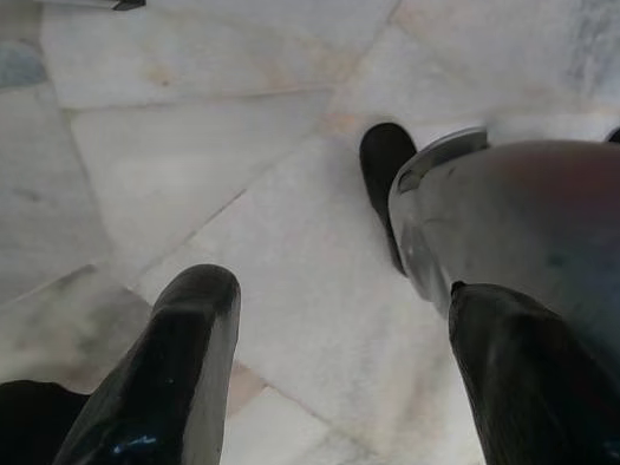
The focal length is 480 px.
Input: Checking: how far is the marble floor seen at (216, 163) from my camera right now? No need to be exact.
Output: 624 millimeters
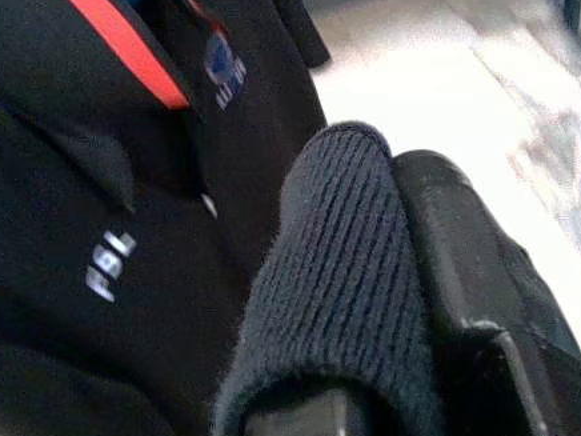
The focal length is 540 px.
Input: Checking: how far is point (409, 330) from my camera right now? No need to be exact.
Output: 61 millimeters
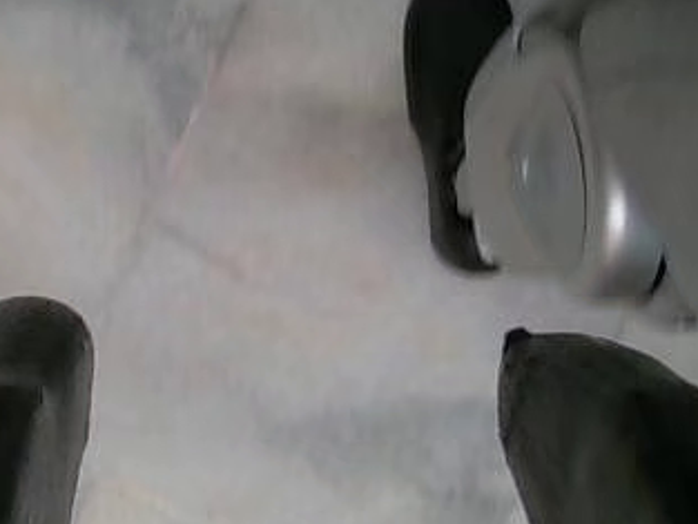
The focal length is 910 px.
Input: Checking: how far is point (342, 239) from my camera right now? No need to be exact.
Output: 619 millimeters
